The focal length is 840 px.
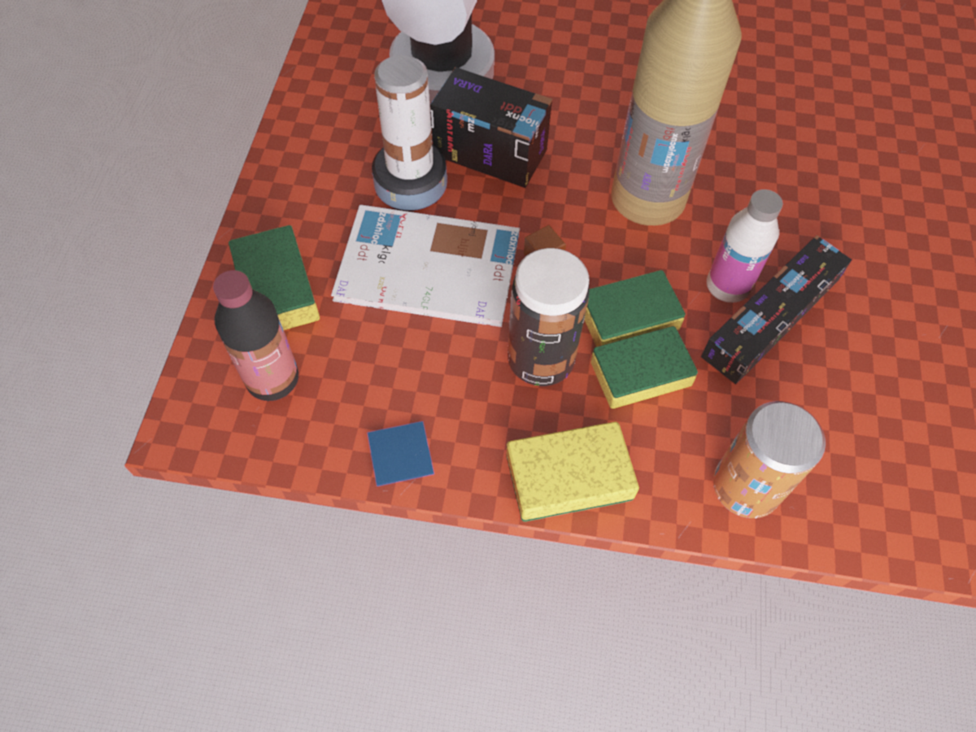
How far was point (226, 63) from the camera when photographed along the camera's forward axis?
2.222 metres

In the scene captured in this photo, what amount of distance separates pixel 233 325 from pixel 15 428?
122.1 centimetres

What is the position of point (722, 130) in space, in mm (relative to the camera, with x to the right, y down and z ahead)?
(289, -290, 1040)

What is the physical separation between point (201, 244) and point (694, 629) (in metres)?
1.340

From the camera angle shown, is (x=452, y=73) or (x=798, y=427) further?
(x=452, y=73)

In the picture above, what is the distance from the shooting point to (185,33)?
227.4 centimetres

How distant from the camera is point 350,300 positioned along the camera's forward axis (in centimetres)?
90.6

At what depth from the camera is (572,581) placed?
5.144ft

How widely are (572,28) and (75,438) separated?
1.251m

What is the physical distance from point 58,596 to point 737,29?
1.467 metres

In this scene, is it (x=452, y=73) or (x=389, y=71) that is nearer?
(x=389, y=71)

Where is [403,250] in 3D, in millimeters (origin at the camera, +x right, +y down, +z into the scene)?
(-94, -127, 930)

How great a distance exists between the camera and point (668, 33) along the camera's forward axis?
762mm

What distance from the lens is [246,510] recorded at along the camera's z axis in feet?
5.336

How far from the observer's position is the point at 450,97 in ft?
3.106

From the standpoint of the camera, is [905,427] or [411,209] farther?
[411,209]

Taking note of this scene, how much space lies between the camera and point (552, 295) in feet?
2.425
